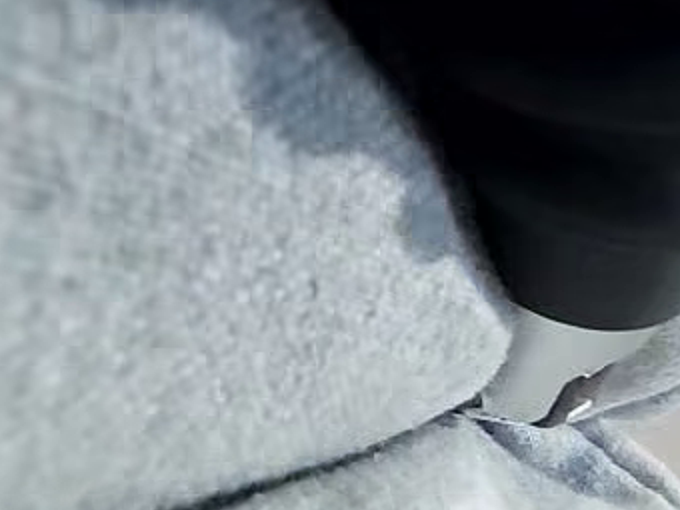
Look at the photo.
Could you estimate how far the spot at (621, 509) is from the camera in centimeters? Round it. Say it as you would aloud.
ten centimetres
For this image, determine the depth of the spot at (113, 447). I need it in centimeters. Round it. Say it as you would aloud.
six centimetres
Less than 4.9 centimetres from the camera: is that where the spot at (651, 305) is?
no
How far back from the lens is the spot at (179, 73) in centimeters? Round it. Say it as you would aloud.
five centimetres
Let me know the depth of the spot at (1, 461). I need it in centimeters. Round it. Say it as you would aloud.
five centimetres
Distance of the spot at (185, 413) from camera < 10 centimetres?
yes
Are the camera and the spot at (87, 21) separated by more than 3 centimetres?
yes
